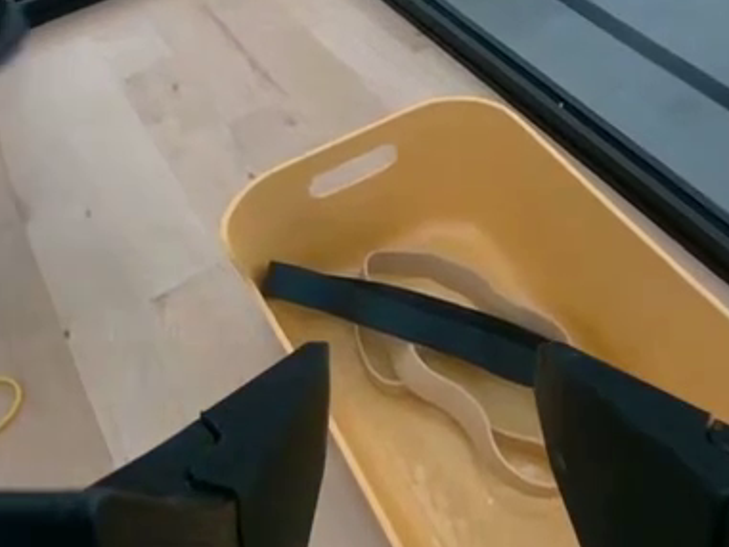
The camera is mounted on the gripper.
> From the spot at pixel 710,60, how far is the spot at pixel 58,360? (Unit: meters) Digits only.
1.85
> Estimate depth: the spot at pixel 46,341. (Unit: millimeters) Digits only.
326
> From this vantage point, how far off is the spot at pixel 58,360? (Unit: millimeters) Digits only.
319
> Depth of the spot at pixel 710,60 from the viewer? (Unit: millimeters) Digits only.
1667
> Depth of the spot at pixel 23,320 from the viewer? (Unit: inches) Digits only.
13
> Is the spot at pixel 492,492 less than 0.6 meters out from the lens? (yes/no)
yes
